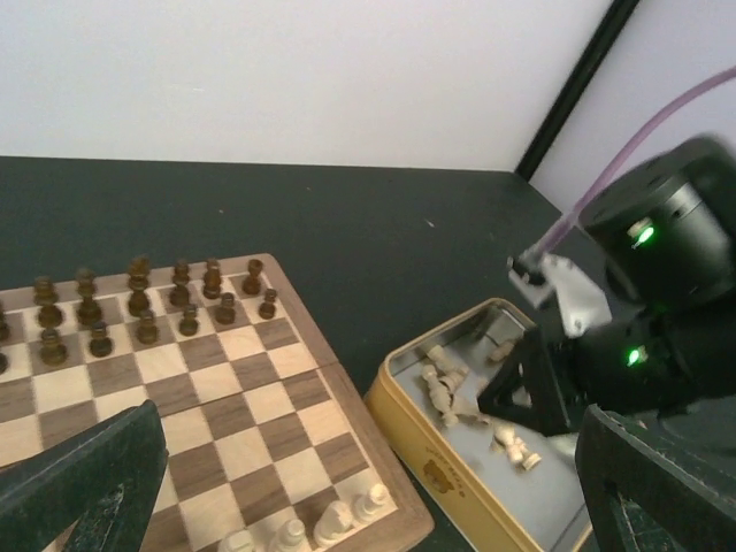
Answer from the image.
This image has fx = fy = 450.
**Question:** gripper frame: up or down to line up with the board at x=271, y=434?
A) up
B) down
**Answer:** B

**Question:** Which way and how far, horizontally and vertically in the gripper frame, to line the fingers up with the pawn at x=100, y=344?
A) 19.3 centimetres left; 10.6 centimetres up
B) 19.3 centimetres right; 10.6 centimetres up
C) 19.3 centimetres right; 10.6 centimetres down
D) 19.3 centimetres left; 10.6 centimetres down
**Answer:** D

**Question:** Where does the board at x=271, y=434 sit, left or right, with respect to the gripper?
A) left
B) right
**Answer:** A

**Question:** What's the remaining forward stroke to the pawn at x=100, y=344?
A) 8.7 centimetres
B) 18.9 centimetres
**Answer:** B

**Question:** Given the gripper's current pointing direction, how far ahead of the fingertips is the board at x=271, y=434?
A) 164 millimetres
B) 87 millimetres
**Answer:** A

